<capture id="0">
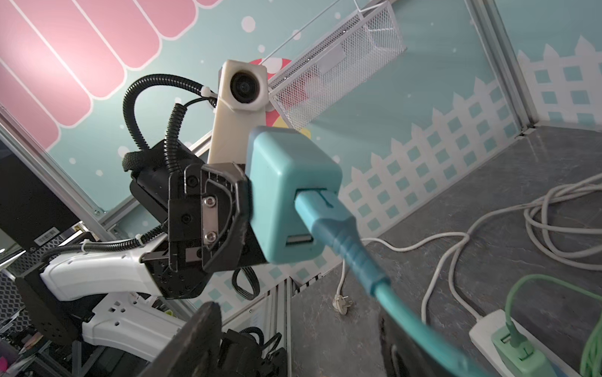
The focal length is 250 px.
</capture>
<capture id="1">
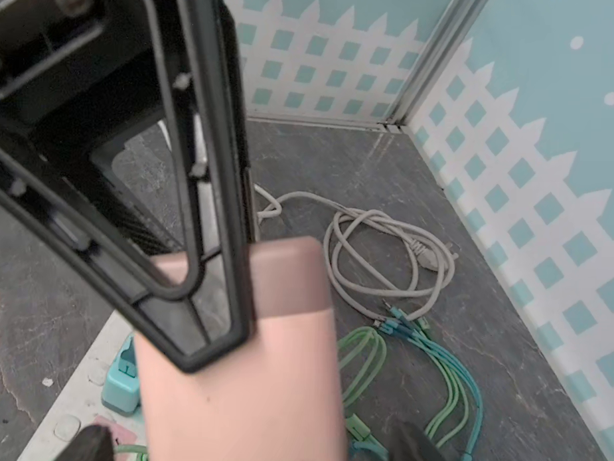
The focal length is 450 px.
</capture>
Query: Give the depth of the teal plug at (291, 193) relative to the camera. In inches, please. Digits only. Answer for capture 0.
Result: 3.4
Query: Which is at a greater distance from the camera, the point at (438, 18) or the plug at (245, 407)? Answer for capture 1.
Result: point at (438, 18)
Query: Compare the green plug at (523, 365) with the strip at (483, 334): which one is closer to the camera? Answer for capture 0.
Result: green plug
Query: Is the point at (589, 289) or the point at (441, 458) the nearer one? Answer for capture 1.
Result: point at (441, 458)
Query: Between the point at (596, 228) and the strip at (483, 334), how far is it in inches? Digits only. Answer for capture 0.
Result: 8.6
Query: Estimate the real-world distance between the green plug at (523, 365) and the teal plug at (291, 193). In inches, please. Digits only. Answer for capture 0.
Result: 11.7
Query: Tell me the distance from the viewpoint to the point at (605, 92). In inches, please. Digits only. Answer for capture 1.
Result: 22.4
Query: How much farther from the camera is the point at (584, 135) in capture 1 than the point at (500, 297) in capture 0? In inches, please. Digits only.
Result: 9.0
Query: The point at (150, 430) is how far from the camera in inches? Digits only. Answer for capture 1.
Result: 3.5
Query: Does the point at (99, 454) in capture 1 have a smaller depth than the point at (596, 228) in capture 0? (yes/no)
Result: yes
